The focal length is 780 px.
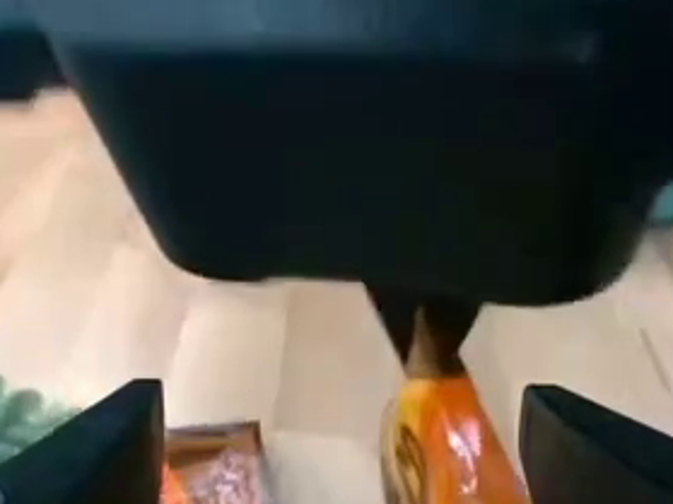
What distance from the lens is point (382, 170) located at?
0.211 ft

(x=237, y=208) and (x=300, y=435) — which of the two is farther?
(x=300, y=435)

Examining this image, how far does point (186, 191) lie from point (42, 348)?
290 millimetres

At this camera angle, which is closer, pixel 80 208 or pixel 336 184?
pixel 336 184

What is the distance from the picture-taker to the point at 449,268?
7.2 centimetres

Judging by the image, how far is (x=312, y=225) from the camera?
7.1 centimetres

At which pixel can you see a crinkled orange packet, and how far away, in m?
[440, 502], 0.141 m

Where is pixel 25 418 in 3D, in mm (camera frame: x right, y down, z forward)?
(-57, 30, 135)

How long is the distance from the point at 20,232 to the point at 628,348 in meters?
0.30

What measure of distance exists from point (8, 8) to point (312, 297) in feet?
0.88

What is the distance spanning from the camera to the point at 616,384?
343 mm

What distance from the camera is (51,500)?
0.218ft

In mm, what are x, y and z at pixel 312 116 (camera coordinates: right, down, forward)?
(-2, -10, 61)

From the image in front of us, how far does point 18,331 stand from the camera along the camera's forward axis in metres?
0.34

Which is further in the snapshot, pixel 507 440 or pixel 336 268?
pixel 507 440

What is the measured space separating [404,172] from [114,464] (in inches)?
1.62

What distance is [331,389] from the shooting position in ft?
1.07

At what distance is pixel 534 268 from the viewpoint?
7.1 cm
